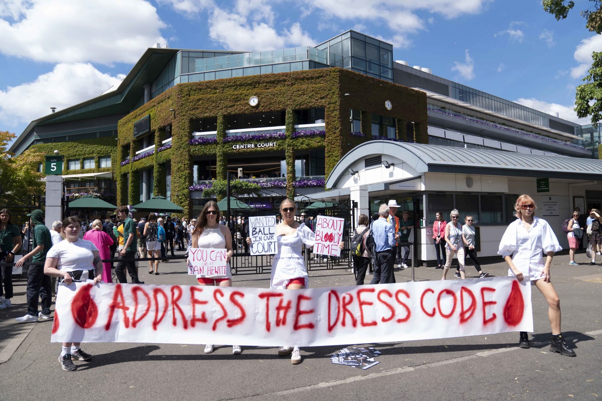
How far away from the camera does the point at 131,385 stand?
4.22 m

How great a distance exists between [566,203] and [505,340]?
16.2 metres

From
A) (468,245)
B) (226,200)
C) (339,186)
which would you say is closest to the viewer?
(468,245)

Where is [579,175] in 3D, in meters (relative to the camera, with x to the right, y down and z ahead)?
(11.37, -1.04, 17.12)

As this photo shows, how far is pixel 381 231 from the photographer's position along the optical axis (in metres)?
7.07

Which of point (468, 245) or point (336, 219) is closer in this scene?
point (336, 219)

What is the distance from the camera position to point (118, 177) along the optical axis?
45.3 metres

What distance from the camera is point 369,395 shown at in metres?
3.88

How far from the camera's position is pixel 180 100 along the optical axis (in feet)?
110

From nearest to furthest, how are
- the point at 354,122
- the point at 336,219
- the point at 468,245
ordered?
1. the point at 336,219
2. the point at 468,245
3. the point at 354,122

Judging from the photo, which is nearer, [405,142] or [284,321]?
[284,321]

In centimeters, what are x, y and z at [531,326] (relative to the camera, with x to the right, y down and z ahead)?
(284, 155, 518)

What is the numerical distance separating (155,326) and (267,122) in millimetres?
31305

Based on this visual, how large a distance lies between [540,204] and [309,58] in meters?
21.4

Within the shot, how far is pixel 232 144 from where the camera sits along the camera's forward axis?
32.4 meters

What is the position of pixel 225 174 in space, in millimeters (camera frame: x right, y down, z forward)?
(-5870, -2019, 32750)

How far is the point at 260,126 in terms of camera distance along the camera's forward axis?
36.2 m

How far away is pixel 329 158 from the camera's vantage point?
3012cm

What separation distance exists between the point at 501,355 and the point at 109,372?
448 cm

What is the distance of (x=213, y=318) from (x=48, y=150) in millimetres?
61354

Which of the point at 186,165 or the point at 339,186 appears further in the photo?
the point at 186,165

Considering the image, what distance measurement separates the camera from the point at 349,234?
12711 millimetres

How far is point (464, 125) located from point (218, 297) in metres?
49.3
